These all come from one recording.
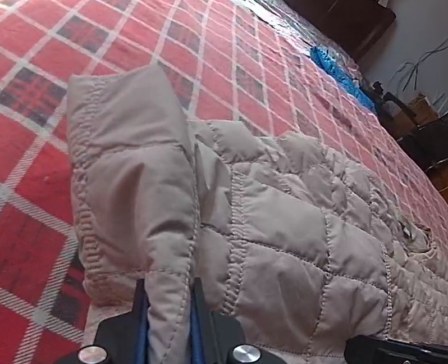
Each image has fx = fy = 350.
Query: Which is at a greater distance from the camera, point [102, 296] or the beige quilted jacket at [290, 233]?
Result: The beige quilted jacket at [290, 233].
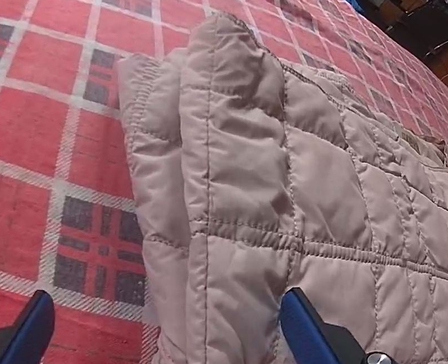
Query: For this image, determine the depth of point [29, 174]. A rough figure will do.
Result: 14 centimeters.
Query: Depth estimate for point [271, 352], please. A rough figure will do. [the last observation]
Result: 12 centimeters.
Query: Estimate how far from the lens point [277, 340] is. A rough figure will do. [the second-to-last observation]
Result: 16 centimeters.
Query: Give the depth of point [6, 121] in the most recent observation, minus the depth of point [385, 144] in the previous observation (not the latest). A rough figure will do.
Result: -49 centimeters.
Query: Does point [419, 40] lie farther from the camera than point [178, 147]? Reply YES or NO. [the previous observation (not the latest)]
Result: YES.
